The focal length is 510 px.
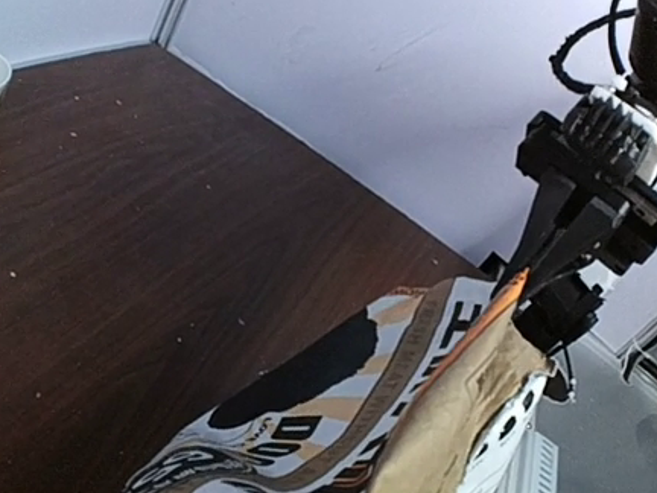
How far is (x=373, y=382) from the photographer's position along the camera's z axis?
9.54 inches

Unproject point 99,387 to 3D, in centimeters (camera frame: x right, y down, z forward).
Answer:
(-16.8, 10.1, 34.0)

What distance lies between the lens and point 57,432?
0.297 m

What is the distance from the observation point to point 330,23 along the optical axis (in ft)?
2.506

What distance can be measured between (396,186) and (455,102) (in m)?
0.169

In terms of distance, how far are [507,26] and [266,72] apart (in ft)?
1.312

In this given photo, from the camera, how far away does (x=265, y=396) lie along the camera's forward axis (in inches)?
10.31

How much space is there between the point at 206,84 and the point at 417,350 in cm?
65.8

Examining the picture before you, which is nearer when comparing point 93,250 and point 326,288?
point 93,250

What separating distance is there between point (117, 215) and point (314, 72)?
0.453 meters

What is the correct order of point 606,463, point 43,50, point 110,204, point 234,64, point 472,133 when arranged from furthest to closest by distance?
point 234,64 > point 472,133 > point 43,50 > point 606,463 > point 110,204

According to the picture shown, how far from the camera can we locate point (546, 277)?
0.822ft

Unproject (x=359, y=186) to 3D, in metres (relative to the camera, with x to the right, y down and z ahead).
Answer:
(0.047, -0.092, 0.776)

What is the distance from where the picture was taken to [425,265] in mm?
701

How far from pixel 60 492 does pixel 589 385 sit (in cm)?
69.4

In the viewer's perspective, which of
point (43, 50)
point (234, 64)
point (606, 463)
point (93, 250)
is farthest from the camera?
point (234, 64)

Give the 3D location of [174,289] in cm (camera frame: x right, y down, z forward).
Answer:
(-14.0, 3.9, 44.8)

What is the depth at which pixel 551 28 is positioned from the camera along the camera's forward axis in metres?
0.643

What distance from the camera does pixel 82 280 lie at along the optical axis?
40.1cm

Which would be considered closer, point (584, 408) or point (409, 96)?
point (584, 408)

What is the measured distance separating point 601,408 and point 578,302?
0.767 feet

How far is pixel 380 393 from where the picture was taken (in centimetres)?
23.2

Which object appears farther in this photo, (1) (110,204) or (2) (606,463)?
(2) (606,463)
